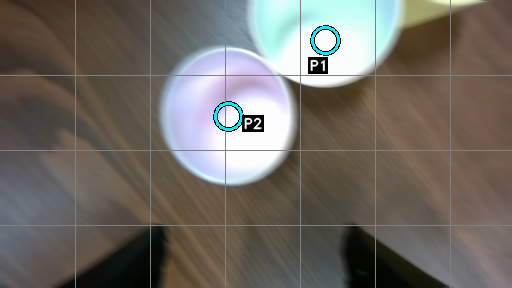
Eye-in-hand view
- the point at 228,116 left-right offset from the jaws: Left by 2.5 centimetres.
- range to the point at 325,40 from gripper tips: 17.7 centimetres.
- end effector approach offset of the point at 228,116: 14.9 centimetres.
